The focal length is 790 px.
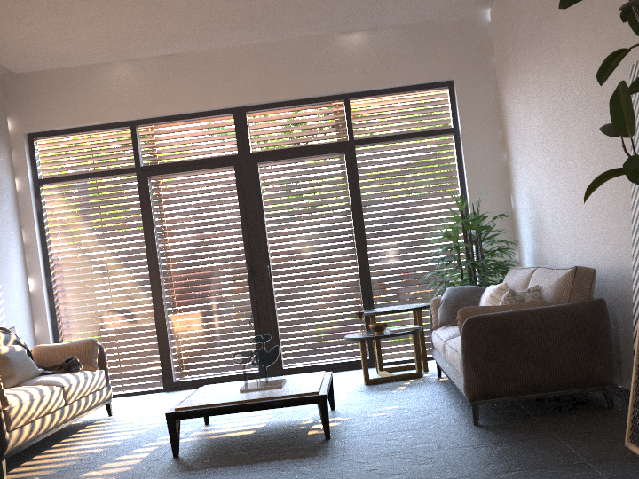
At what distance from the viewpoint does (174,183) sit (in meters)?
8.52

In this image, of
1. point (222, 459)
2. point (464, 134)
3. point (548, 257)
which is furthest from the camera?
point (464, 134)

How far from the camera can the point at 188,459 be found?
4.91m

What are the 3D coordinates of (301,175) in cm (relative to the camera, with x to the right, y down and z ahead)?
(-19, -68, 846)

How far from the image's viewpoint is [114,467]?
495 cm

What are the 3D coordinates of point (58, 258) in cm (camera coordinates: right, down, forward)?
(-281, 21, 856)

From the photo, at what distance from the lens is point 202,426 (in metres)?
6.02

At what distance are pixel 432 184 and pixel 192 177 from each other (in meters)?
2.57

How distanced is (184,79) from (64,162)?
5.20 ft

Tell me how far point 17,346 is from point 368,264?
11.7ft

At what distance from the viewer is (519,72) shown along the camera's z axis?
7206mm

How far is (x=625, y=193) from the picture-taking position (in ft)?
15.7

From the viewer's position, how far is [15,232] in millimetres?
8236

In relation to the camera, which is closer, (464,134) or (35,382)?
(35,382)

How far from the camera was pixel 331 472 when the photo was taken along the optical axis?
4.14 meters

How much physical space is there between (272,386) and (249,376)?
298cm

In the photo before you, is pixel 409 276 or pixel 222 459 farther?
pixel 409 276

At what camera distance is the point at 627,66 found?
14.9 feet

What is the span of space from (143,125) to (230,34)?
61.0 inches

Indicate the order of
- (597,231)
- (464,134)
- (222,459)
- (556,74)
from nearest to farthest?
(222,459) < (597,231) < (556,74) < (464,134)

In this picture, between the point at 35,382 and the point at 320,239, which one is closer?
the point at 35,382

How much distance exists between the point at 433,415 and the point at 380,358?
89.3 inches

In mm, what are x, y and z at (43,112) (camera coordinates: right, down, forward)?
(-2886, -1327, 8438)
